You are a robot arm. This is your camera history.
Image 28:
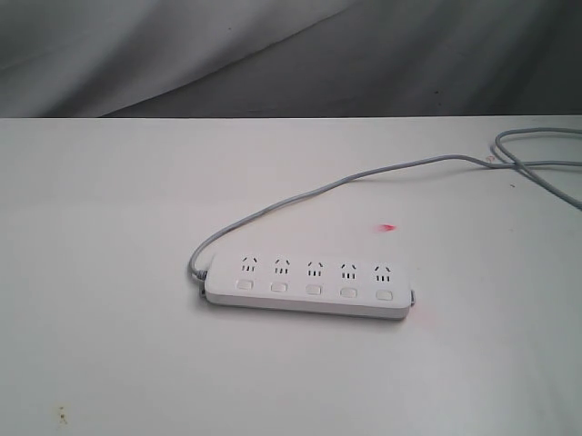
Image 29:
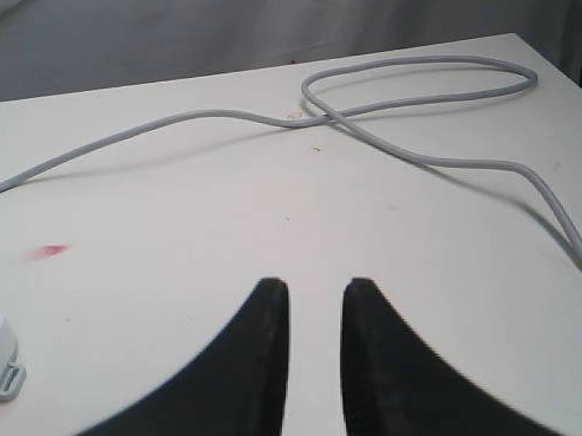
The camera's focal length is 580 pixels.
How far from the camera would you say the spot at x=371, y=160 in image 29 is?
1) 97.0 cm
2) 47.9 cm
2
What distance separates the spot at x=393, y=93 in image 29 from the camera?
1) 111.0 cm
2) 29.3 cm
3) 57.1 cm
3
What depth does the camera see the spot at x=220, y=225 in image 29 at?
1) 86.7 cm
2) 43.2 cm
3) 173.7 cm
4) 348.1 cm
2
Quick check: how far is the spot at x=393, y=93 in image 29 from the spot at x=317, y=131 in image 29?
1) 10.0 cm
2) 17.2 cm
1
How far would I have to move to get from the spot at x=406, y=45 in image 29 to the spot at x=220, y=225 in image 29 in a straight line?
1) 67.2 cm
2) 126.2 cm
1
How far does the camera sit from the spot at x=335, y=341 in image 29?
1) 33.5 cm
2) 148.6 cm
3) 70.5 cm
1
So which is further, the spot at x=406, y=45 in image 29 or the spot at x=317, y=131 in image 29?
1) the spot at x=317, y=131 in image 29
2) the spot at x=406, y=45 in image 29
2
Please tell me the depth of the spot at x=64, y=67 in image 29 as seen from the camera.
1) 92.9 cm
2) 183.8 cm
1
